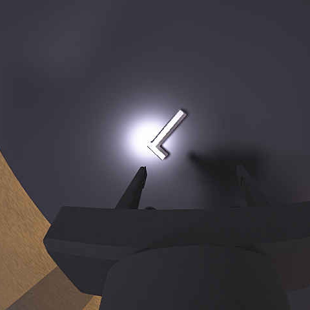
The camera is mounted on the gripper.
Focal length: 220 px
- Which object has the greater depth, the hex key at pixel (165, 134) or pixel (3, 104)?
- pixel (3, 104)
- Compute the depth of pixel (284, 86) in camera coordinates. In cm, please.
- 14.6cm
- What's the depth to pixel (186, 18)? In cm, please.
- 16.3cm
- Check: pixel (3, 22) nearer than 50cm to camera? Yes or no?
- yes
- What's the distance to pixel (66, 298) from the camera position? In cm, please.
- 113.2cm
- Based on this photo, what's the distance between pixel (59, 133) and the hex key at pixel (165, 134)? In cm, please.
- 12.3cm
